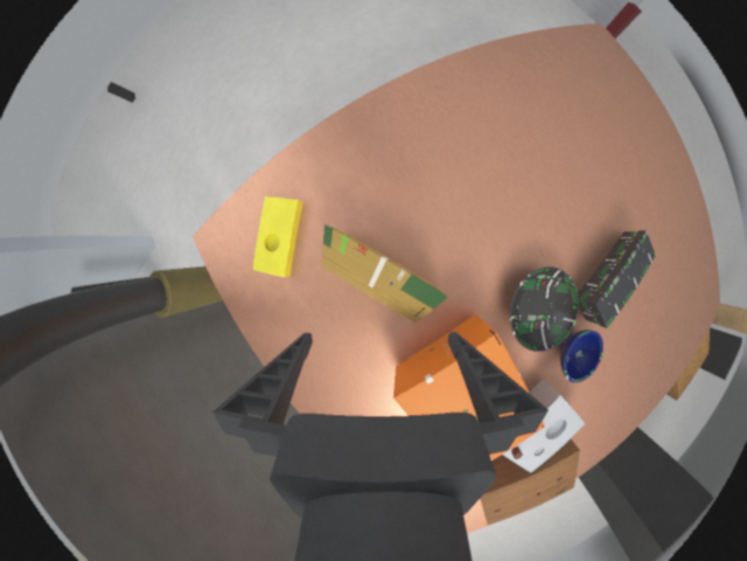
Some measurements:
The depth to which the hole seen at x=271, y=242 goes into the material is 1.1 centimetres.
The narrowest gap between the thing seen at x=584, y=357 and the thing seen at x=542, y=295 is 0.9 centimetres.
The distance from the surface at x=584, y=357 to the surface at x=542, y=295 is 13.7 centimetres.
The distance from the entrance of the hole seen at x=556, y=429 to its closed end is 1.1 centimetres.
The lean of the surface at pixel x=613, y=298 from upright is 90 deg.
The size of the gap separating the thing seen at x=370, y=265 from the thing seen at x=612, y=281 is 21.4 centimetres.
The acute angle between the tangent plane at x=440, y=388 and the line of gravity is 90 deg.
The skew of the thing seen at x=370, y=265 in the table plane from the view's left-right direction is 30 deg.
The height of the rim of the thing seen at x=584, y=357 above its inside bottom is 3.3 centimetres.
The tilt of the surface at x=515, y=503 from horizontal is 0 deg.
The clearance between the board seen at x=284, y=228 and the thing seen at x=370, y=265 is 4.4 centimetres.
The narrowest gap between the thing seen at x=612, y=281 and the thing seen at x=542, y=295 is 1.3 centimetres.
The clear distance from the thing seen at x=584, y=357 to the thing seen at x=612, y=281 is 1.0 centimetres.
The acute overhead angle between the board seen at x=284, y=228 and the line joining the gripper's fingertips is 79 deg.
